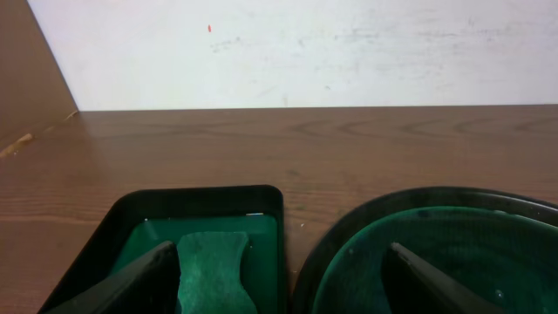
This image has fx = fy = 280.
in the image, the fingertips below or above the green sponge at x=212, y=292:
above
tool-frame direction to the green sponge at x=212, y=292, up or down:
down
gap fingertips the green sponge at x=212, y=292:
16.7 cm
